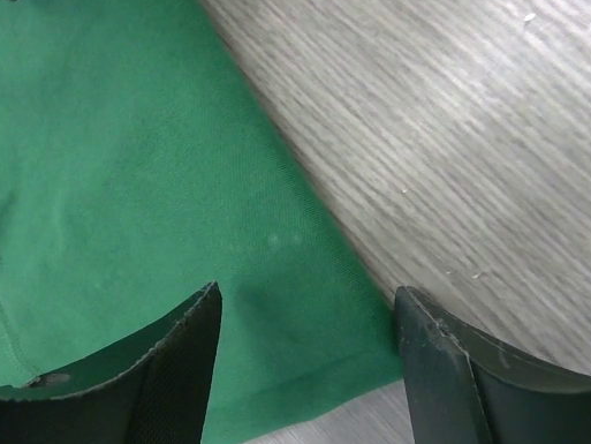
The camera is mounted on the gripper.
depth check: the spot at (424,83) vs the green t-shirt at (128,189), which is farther the green t-shirt at (128,189)
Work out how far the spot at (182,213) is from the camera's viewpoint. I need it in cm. 18.2 cm
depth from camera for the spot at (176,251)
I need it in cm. 18.7 cm
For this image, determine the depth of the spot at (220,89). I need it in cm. 16.7 cm
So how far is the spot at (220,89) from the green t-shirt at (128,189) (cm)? 6.0 cm
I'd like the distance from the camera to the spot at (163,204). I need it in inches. 7.3 in
